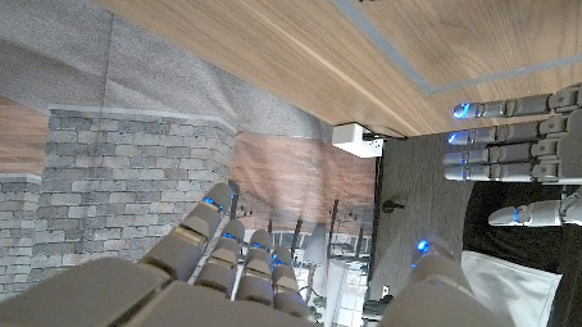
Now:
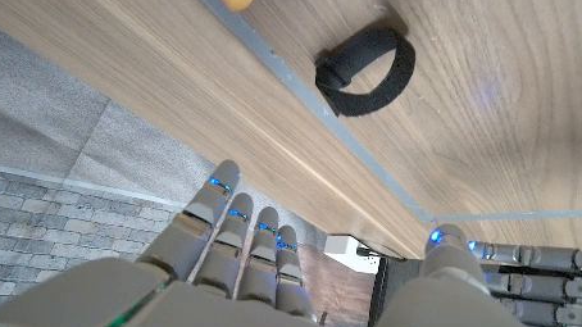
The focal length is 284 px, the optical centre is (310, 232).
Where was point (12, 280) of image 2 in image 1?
[93, 204]
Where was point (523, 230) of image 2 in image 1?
[515, 86]
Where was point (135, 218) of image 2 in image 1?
[167, 136]
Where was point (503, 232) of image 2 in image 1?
[497, 91]
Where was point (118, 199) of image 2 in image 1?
[149, 120]
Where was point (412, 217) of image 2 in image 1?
[415, 92]
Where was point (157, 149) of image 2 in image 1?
[167, 63]
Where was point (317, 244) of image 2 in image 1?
[323, 138]
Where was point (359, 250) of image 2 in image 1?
[364, 136]
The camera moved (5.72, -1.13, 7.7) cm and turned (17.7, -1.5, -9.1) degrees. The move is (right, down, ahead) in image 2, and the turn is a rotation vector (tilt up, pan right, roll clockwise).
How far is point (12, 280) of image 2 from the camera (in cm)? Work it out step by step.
Same point in image 1: (93, 204)
Lens distortion: small
Corrected for the turn = (93, 204) rotated by (-17.7, 1.5, 9.1) degrees = (105, 259)
Disparity in x = 105 - 12 = 93 px
Pixels from centre = 105 - 310 = -205 px
Depth = (focal length * move right - pixels from centre * move ahead) / disparity = (284 * 5.72 - (-205) * 7.7) / 93 = (1624.48 - (-1578.5)) / 93 = 3202.98 / 93 = 34.4 cm
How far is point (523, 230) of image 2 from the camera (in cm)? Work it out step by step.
Same point in image 1: (515, 86)
Lens distortion: small, but non-square pixels can throw off triangulation
Depth ~ 40.7 cm
